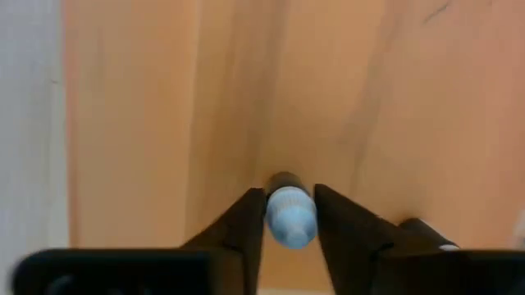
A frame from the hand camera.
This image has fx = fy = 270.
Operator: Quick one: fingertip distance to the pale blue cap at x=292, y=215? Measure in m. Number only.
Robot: 0.024
